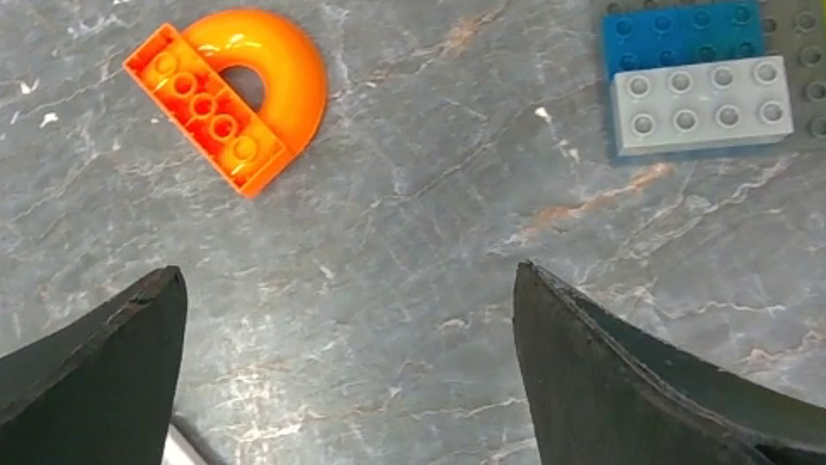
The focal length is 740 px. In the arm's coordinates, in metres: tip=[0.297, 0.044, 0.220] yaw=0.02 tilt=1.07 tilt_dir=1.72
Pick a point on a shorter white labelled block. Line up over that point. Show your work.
Shorter white labelled block: at (695, 108)
Where the gripper would land: (453, 306)
Gap right in the image: about 0.105 m
Gap up in the image: about 0.076 m
Image right, in the arm's axes = (cos(yaw), sin(yaw)) = (cos(0.02), sin(0.02)) = (1.000, 0.020)
Image up, in the arm's axes = (-sin(yaw), cos(yaw)) = (-0.020, 1.000)
Move = gap right * image right + gap up * image up = 0.105 * (1.000, 0.020) + 0.076 * (-0.020, 1.000) = (0.103, 0.078) m
New position = tip + move = (0.297, 0.044) + (0.103, 0.078) = (0.400, 0.122) m
Length of the move = sqrt(0.103^2 + 0.078^2) = 0.129 m
Already lined up (within 0.02 m)? 0.129 >= 0.02, so no
